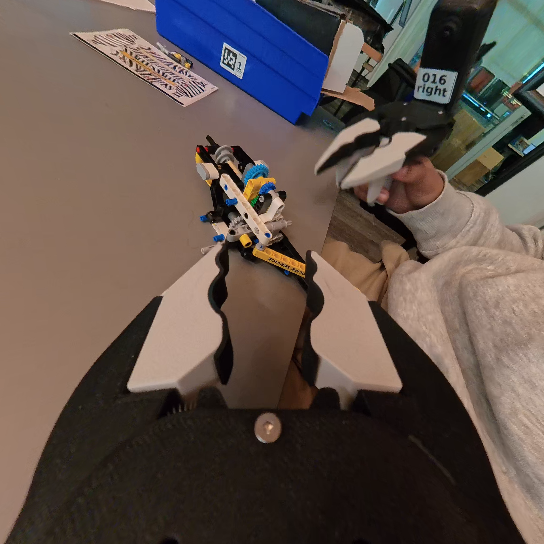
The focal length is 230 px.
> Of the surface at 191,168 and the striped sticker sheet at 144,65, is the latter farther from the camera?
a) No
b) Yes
b
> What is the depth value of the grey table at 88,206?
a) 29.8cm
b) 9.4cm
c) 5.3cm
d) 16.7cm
d
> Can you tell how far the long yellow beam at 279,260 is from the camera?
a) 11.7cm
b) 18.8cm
b
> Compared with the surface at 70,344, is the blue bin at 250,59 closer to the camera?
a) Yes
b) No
b
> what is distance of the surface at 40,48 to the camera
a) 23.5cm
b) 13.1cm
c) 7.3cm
a
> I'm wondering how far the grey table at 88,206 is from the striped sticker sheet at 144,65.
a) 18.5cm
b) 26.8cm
b
